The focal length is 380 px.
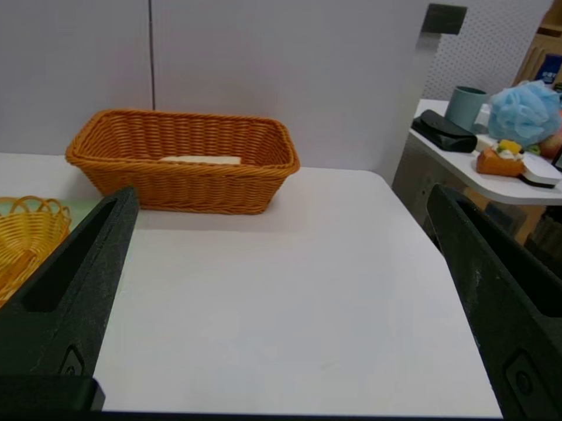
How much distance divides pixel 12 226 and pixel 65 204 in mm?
89

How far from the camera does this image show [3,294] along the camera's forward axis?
33.2 centimetres

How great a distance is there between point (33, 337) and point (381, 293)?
410 mm

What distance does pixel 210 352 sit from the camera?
13.27 inches

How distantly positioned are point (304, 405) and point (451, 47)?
7.848ft

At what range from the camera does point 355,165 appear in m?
0.708

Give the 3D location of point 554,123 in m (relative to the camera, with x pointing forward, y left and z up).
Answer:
(0.822, -0.558, 0.179)

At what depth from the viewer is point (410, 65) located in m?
0.630

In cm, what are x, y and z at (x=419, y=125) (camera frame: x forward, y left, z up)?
(92.9, -32.5, 20.2)

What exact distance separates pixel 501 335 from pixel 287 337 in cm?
29.8

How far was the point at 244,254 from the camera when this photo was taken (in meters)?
0.460

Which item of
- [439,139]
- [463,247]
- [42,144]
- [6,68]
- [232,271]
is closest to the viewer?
[463,247]

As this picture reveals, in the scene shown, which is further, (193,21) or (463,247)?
(193,21)

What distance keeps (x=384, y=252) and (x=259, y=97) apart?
31.3 centimetres

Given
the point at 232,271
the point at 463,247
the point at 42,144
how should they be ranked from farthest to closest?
the point at 42,144 > the point at 232,271 > the point at 463,247

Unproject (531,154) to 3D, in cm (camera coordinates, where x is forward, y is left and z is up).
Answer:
(80.8, -50.4, 11.3)

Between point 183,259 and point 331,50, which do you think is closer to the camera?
point 183,259

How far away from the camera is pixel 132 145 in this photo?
59.9cm

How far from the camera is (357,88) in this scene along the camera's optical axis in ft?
2.079

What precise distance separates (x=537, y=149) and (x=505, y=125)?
96mm

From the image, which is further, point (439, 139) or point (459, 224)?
point (439, 139)

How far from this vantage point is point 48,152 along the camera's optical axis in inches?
23.95

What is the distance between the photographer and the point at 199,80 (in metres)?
0.587
